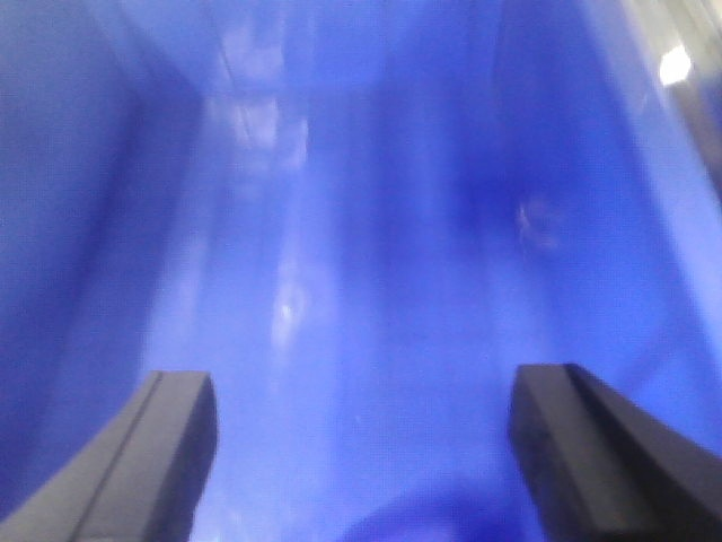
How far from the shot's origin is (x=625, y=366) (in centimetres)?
23.0

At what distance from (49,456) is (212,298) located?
4.96 inches

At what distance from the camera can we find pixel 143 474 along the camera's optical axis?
0.083 meters

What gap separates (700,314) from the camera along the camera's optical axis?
169 millimetres

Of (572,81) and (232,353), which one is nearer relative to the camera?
(572,81)

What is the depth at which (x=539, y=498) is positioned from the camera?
0.319 ft

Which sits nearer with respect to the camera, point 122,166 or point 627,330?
point 627,330

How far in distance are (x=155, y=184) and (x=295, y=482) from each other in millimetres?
249

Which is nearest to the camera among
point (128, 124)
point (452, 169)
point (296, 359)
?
point (296, 359)

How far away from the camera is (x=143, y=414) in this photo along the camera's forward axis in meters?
0.096

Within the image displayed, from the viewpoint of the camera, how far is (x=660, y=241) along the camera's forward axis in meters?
0.191

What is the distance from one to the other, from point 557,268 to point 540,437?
0.238 metres

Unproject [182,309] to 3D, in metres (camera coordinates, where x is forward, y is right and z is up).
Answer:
(0.365, -0.116, -0.038)

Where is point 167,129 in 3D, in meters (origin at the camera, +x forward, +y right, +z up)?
(0.464, -0.159, 0.101)

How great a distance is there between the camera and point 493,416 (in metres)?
0.313

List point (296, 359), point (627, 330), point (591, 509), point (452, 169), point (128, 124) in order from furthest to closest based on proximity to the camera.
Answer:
point (128, 124) > point (452, 169) > point (296, 359) > point (627, 330) > point (591, 509)

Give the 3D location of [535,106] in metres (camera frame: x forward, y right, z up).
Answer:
(0.348, 0.108, 0.090)

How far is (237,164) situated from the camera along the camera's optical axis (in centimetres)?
43.7

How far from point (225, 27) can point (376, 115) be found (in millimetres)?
136

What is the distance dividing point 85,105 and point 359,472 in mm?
314

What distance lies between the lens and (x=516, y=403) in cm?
11.0

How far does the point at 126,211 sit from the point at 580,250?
31.5cm

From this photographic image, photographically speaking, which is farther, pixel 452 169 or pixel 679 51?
pixel 679 51
